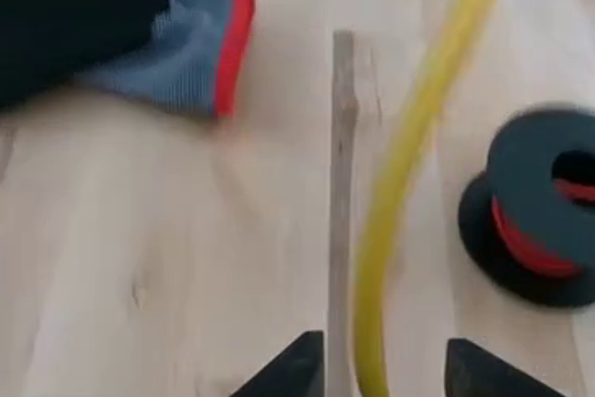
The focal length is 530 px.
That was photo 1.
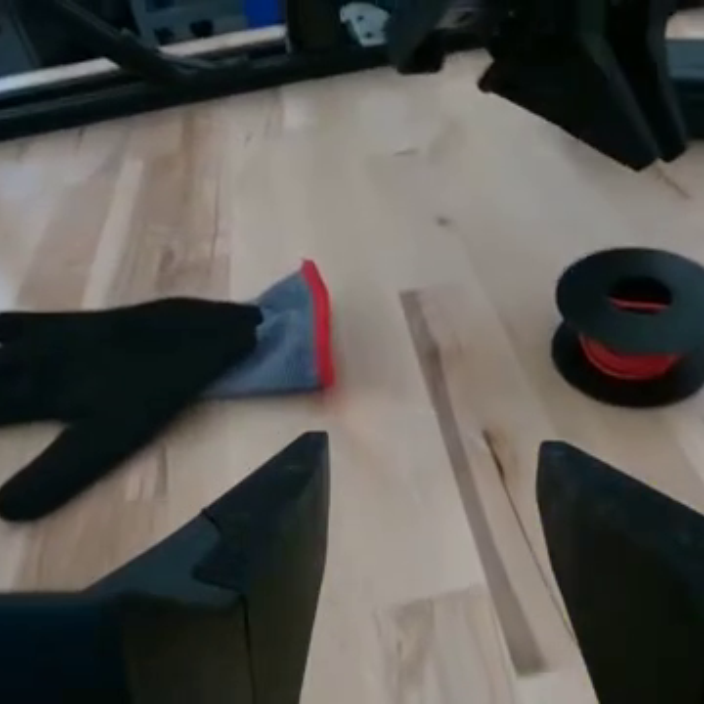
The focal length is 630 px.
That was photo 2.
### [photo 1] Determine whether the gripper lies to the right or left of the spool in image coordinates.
left

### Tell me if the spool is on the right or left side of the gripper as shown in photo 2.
right

